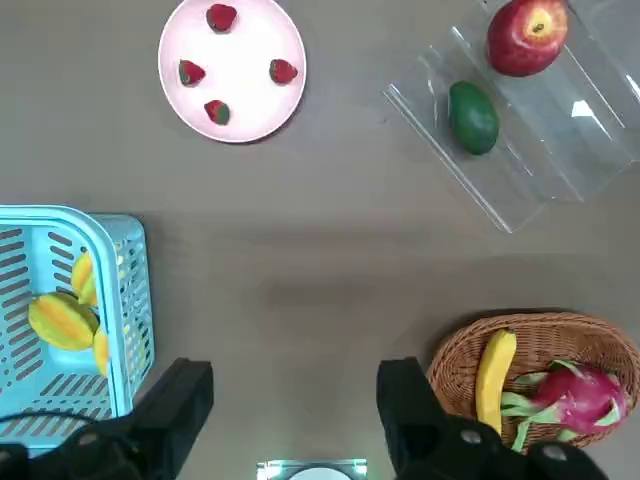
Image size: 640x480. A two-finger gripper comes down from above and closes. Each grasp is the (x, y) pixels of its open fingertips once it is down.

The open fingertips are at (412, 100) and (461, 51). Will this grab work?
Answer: No

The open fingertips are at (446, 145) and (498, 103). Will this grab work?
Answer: Yes

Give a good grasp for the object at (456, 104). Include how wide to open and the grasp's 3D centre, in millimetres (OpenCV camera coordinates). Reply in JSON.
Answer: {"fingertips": [[442, 128], [495, 104]], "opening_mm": 75, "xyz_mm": [194, -169, 510]}

